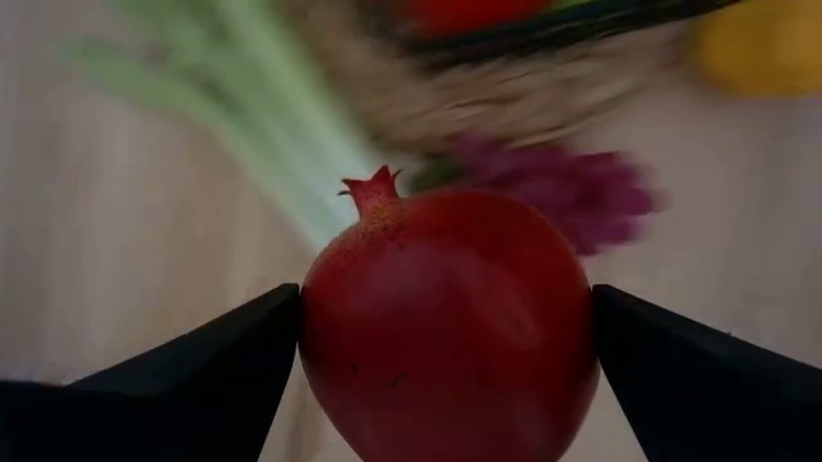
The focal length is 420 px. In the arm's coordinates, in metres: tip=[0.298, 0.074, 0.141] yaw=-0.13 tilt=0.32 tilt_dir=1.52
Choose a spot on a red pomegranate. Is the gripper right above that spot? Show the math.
Red pomegranate: pixel (450, 321)
Going straight down, the gripper lands at: (452, 307)
Gap right in the picture ≈ -0.002 m
Gap up in the picture ≈ 0.003 m
Picture right, in the arm's axes = (cos(yaw), sin(yaw)) = (cos(-0.13), sin(-0.13)) = (0.992, -0.130)
Picture up, in the arm's axes = (-sin(yaw), cos(yaw)) = (0.130, 0.992)
Move = gap right × picture right + gap up × picture up = -0.002 × (0.992, -0.130) + 0.003 × (0.130, 0.992) = (-0.002, 0.003) m
New position = tip + move = (0.298, 0.074) + (-0.002, 0.003) = (0.296, 0.077) m
Distance to move = √((-0.002)² + 0.003²) = 0.004 m
Lined up (within 0.02 m)? 0.004 < 0.02, so yes
